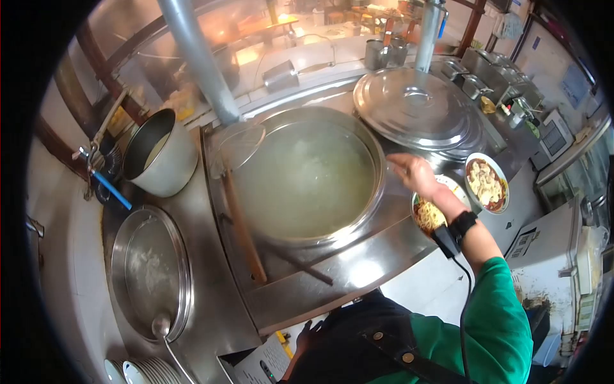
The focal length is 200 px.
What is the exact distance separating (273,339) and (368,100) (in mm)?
1314

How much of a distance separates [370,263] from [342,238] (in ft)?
0.38

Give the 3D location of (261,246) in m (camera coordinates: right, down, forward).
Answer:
(-0.183, 0.136, 0.552)

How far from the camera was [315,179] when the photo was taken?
0.75m

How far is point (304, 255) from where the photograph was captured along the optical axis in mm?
546

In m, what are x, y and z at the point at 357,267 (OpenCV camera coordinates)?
(0.088, 0.178, 0.489)

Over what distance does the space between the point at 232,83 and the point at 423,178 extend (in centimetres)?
95.9

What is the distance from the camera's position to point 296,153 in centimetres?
76.9

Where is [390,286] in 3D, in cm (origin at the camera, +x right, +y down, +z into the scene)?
(46.3, 60.5, 122.1)

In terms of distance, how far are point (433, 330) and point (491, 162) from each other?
65.7 centimetres

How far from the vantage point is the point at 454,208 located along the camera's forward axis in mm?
312

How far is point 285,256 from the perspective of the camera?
0.54m

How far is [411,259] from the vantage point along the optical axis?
1.718 ft

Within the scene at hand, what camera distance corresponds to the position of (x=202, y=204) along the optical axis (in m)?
0.55

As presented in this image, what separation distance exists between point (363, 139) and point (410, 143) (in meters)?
0.18

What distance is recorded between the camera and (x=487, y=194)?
0.48 meters

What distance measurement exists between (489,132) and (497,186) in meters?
0.42

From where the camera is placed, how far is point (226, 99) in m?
0.57
